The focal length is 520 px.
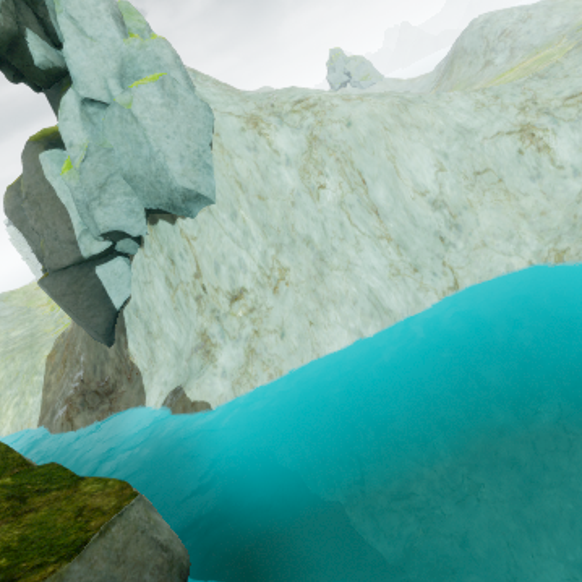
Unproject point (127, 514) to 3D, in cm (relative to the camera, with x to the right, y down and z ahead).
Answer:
(-326, 441, 1054)

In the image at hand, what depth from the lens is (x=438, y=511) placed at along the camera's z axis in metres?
19.4

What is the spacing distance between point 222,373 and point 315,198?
905cm

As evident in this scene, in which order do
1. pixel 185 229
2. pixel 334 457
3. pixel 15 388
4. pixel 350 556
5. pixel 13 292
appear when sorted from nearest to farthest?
pixel 350 556, pixel 334 457, pixel 185 229, pixel 15 388, pixel 13 292

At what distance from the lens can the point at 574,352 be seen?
19.3 m

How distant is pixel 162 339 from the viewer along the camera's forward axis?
27506 mm

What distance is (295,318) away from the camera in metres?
23.2

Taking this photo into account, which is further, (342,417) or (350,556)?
(342,417)

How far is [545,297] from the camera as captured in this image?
20343 millimetres

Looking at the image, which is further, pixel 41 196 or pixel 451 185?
pixel 41 196

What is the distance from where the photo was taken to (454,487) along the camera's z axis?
19.6 m

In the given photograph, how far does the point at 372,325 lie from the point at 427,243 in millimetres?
4374

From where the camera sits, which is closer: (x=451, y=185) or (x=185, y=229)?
(x=451, y=185)

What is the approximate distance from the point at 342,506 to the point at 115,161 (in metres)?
18.2

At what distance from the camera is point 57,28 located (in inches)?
876

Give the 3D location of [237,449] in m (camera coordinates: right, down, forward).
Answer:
(-2.33, 6.77, 22.73)

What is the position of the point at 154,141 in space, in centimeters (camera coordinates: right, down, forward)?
(-608, -669, 2275)

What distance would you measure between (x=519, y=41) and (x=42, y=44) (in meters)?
43.0

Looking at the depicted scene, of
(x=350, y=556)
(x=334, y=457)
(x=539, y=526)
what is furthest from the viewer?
(x=334, y=457)

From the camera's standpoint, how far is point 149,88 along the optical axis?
22672 millimetres

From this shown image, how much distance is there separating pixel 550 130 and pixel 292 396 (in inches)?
615

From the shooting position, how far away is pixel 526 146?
21.8 meters

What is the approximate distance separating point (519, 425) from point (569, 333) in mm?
3949
